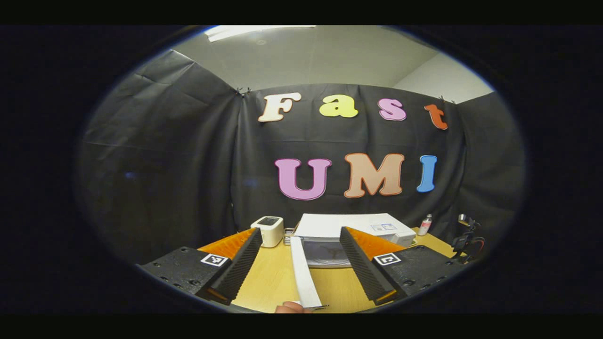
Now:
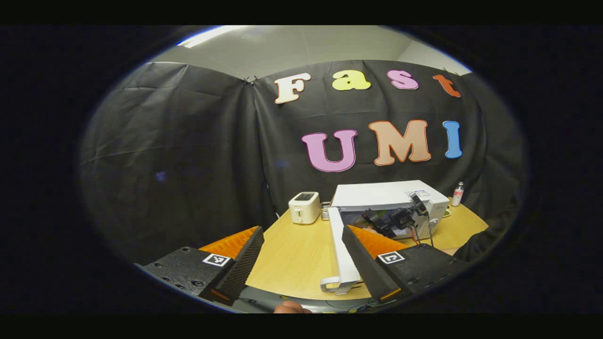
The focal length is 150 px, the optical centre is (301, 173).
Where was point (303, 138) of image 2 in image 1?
[276, 162]
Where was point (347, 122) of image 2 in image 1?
[324, 150]
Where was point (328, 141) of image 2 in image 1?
[300, 169]
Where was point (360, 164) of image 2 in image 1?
[329, 195]
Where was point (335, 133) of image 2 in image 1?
[310, 161]
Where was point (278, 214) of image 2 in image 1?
hidden
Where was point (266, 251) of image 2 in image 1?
hidden
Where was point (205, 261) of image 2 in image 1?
on the gripper
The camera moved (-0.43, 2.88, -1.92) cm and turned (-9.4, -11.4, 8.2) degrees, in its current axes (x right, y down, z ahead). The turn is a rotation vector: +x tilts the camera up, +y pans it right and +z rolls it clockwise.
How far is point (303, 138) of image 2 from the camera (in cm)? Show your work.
Same point in image 1: (276, 162)
Lens distortion: small
Without the rotation = (276, 162) rotated by (9.4, 11.4, -8.2) degrees = (303, 139)
Disparity in y = 139 - 138 = 1 px, too small to triangulate
Estimated depth ≈ 87.0 cm
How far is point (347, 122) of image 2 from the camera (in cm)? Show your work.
Same point in image 1: (324, 150)
Lens distortion: too large to triangulate
Estimated depth ≈ 77.8 cm
